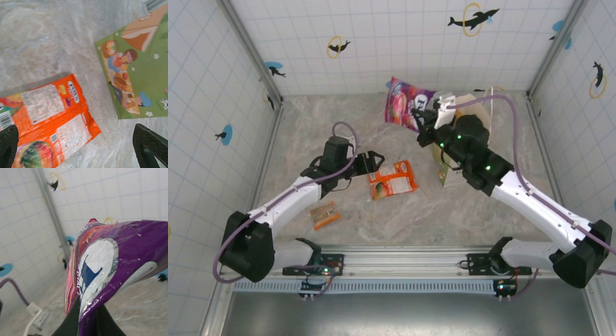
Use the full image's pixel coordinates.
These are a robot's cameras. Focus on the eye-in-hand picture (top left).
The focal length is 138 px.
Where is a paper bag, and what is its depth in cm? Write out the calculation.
Pixel: (144, 70)
Edge pixels: (140, 17), (140, 117)
Size in the image = 117 - 17 = 100 px
True size ≈ 20.6 cm
Distance = focal length · true size / size in the image = 138 · 20.6 / 100 = 28.4 cm
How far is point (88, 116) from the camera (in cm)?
26.8
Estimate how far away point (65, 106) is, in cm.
23.0
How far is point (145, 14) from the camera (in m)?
0.640
